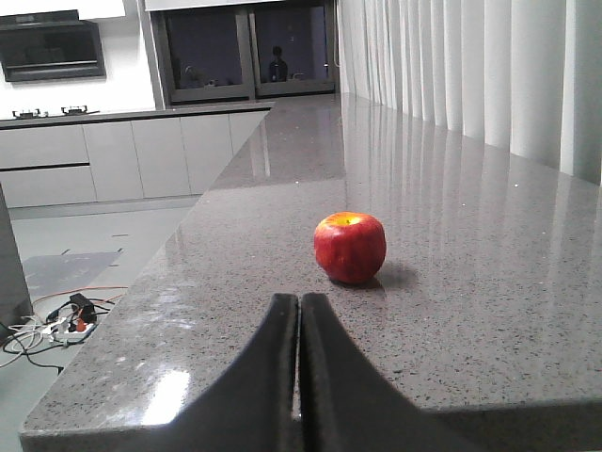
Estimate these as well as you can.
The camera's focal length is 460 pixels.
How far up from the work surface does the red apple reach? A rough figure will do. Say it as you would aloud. Six centimetres.
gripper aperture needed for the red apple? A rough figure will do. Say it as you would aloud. Seven centimetres.
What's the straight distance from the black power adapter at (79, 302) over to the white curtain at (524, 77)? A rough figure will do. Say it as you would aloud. Two hundred thirteen centimetres.
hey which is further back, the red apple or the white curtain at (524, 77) The white curtain.
